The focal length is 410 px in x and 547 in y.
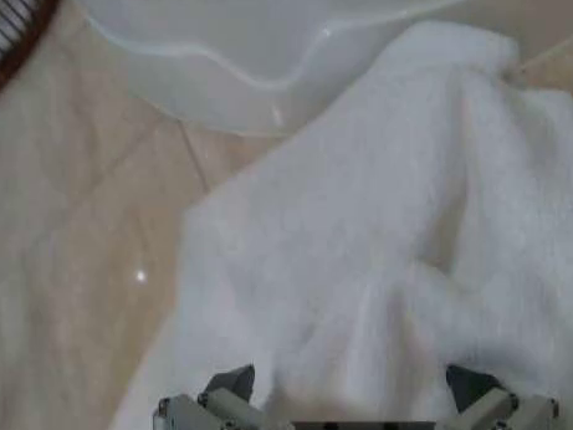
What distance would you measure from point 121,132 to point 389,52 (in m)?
0.444

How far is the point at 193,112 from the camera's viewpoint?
0.525m

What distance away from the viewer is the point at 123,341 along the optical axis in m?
0.502

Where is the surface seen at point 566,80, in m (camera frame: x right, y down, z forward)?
(0.269, -0.098, 0.360)

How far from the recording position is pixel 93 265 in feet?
1.869

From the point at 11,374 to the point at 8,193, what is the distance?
257 mm

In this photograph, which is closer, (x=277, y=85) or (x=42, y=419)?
(x=277, y=85)

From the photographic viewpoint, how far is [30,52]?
80.9 cm

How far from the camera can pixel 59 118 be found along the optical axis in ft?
2.396

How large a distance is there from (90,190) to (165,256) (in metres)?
0.187

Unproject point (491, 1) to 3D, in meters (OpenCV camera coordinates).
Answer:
(0.183, -0.143, 0.344)

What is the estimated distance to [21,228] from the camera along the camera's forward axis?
667 millimetres

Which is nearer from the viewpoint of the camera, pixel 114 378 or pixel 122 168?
pixel 114 378

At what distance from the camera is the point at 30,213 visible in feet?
2.196

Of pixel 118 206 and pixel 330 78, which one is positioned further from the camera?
pixel 118 206

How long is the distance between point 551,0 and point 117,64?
0.518m

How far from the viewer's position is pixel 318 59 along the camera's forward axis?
0.396m
